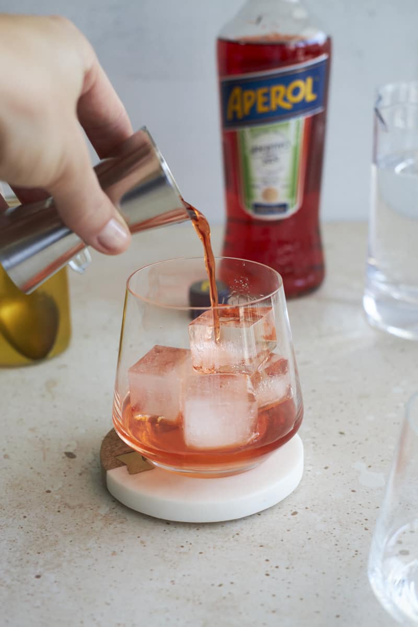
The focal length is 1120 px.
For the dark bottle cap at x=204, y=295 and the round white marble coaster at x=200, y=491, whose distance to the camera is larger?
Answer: the dark bottle cap
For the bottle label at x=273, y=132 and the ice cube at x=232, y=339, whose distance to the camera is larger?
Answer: the bottle label
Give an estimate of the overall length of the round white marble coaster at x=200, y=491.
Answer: 96 mm
